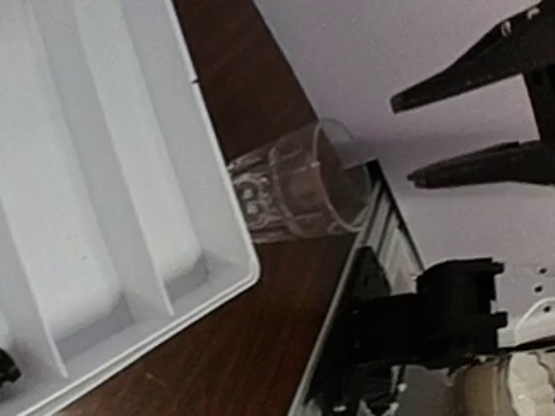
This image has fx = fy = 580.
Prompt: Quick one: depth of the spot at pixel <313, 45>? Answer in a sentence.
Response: Relative to the camera, the spot at pixel <313, 45> sits at a depth of 60.2 cm.

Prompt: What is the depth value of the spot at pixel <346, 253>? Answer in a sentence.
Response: The z-distance from the camera to the spot at pixel <346, 253> is 58.1 cm.

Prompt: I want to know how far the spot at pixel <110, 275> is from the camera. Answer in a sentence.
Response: The distance from the camera to the spot at pixel <110, 275> is 31.8 cm.

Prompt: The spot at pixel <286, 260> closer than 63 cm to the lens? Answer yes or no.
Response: Yes.

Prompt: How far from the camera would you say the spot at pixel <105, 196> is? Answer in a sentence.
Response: Looking through the camera, the spot at pixel <105, 196> is about 31.2 cm away.

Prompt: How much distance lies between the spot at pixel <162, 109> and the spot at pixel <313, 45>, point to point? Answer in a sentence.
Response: Measured point to point, the spot at pixel <162, 109> and the spot at pixel <313, 45> are 27.4 cm apart.

